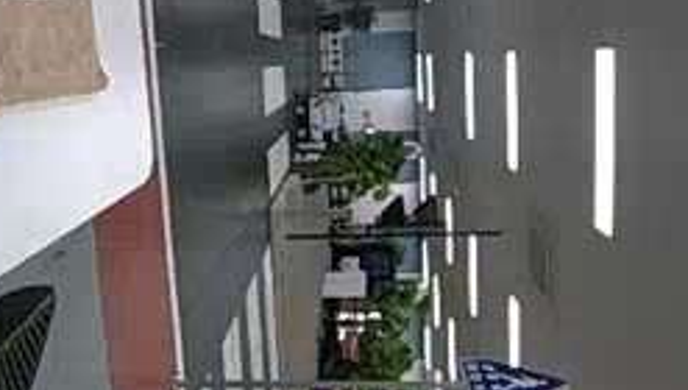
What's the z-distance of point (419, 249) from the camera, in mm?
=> 12874
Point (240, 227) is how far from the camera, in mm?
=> 5296
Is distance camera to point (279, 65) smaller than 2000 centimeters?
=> Yes
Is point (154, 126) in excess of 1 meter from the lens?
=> Yes
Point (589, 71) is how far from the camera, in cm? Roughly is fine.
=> 442
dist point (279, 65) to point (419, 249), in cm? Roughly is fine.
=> 606
